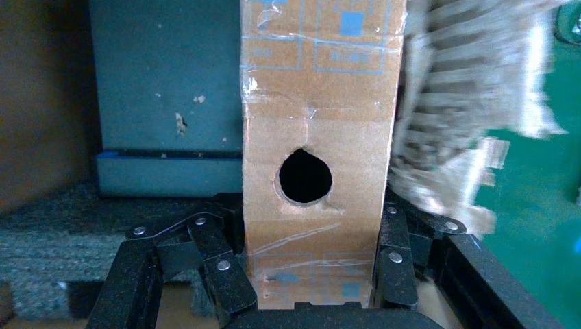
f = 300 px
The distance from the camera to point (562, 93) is 0.279 meters.
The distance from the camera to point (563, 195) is 0.312 meters.
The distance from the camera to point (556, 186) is 0.308 meters.
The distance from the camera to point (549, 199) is 0.313 meters.
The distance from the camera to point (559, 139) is 0.293 meters.
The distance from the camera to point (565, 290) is 0.350 meters.
